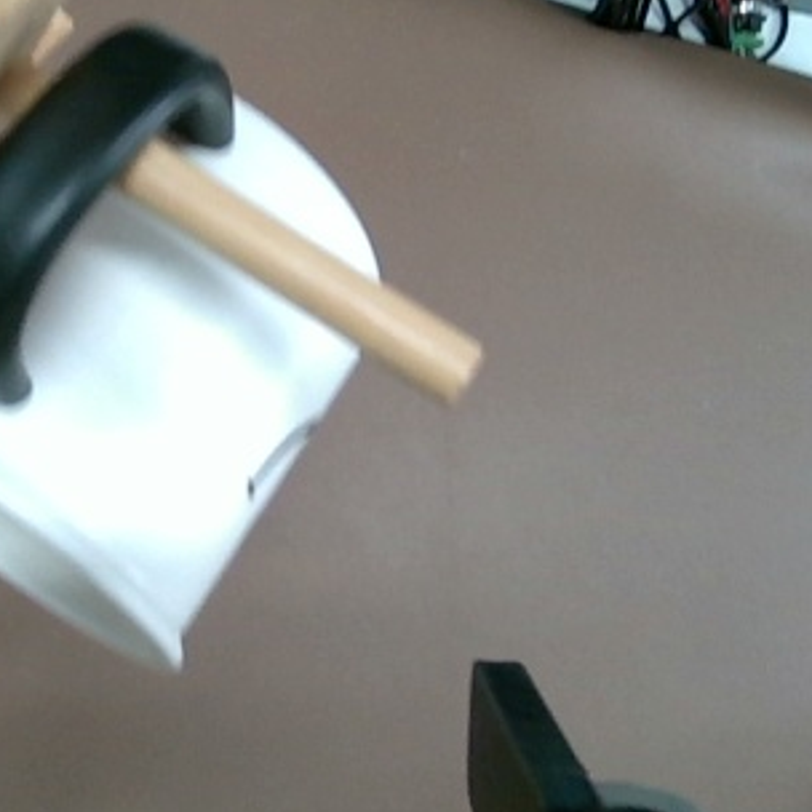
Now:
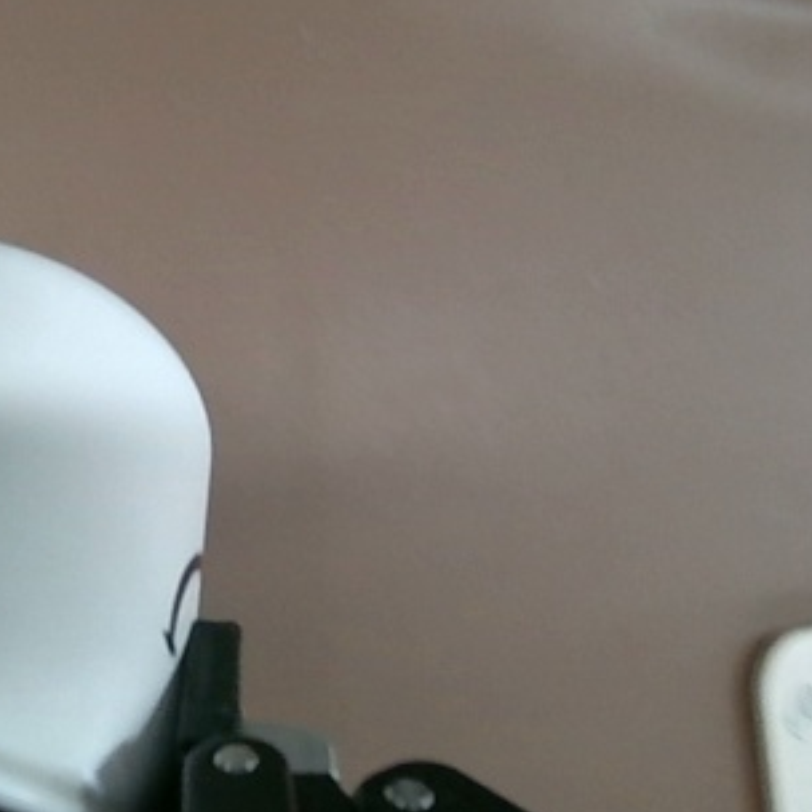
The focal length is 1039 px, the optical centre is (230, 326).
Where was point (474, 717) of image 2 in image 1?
hidden
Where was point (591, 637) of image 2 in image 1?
[692, 742]
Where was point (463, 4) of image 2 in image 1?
[598, 138]
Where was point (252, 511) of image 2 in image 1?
[392, 583]
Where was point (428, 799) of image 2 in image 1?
on the gripper
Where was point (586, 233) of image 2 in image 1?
[699, 357]
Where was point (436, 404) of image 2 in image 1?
[560, 501]
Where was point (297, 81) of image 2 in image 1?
[453, 193]
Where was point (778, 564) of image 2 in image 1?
out of view
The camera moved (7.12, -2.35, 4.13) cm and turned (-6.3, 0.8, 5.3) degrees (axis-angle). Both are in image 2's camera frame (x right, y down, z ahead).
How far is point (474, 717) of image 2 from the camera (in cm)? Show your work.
In image 1: hidden, so can't triangulate
Estimated depth ~ 51.3 cm
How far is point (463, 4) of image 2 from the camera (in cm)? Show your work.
In image 1: (598, 138)
Lens distortion: small
Without the rotation = (598, 138) rotated by (6.3, -0.8, -5.3) degrees = (567, -15)
Disparity in x = 567 - 463 = 104 px
Pixels from centre = 567 - 230 = 337 px
Depth = (focal length * move right - pixels from centre * move ahead) / disparity = (1039 * 7.12 - 337 * 4.13) / 104 = (7397.68 - 1391.81) / 104 = 6005.87 / 104 = 57.7 cm
